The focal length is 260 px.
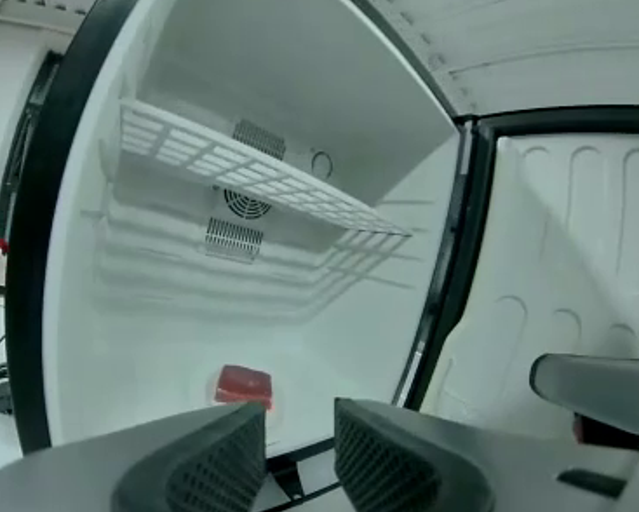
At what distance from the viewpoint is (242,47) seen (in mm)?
238

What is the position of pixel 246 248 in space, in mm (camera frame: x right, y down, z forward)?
(-110, -12, 386)

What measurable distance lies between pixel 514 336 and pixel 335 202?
25.0 centimetres

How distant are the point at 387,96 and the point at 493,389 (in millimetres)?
364

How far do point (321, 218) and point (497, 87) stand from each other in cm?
259.8

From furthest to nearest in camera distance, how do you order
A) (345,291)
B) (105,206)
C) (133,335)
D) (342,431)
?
(345,291) → (133,335) → (105,206) → (342,431)

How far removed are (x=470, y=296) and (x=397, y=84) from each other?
0.261 m

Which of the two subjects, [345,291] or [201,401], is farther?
[345,291]

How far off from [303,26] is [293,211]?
10.25 inches

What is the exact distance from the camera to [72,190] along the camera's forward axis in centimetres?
9.4

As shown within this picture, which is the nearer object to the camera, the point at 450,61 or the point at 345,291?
the point at 345,291

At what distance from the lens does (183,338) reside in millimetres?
336

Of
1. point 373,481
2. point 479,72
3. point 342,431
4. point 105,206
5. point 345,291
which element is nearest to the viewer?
point 373,481

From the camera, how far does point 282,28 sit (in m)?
0.212

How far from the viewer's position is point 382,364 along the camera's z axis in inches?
14.12

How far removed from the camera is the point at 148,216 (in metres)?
0.285

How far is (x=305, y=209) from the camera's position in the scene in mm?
383

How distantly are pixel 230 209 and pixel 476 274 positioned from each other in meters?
0.325

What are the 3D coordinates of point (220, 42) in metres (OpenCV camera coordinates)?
(-0.103, -0.233, 0.229)

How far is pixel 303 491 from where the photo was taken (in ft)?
0.709

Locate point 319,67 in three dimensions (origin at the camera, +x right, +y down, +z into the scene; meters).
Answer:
(0.003, -0.215, 0.264)

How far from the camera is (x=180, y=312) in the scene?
33.0 centimetres

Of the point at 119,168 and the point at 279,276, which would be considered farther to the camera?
the point at 279,276
